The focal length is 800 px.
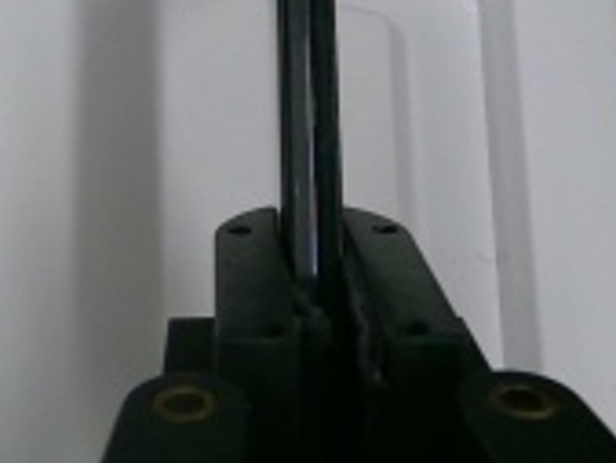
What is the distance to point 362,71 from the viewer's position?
27.0 cm

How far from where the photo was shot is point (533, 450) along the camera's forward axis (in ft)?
0.224

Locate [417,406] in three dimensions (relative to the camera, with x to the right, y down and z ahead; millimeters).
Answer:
(11, 17, 81)

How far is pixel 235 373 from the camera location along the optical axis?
7.9cm

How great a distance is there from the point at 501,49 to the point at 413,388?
0.235 metres

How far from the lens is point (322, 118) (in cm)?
10.4

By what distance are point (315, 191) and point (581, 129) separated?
0.224 metres

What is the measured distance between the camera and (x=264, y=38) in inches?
9.75

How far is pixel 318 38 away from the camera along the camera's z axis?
0.106 metres

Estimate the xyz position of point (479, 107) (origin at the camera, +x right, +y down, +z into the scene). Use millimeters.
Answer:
(60, -44, 288)

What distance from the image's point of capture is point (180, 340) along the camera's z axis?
0.089 metres

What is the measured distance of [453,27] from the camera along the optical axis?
0.290m

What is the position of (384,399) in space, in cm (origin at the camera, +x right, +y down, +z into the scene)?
(0.7, 1.7, 8.0)

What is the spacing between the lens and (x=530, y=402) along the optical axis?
7.6 centimetres
